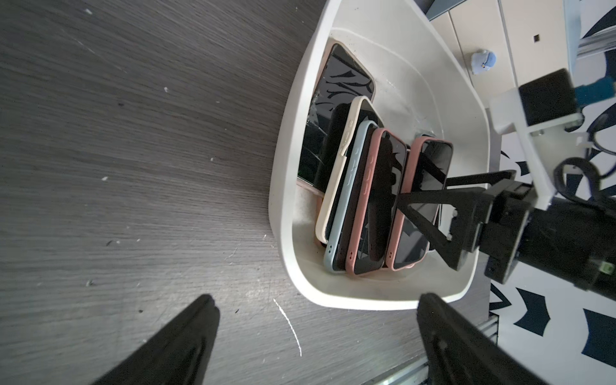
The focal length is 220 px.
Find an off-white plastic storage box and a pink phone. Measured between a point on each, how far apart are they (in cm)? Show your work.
Off-white plastic storage box: at (426, 98), depth ≈ 33.5 cm
Pink phone: at (386, 162), depth ≈ 22.8 cm
Difference across the image ≈ 14.4 cm
Depth difference = 33.5 − 22.8 = 10.7 cm
Distance = √(difference across the image² + depth difference²) = √(14.4² + 10.7²) = 17.9 cm
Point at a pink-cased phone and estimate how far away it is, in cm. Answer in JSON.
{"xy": [415, 147], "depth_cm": 23.8}
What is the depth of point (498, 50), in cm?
34.2
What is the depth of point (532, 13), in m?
0.300
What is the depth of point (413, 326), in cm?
37.0
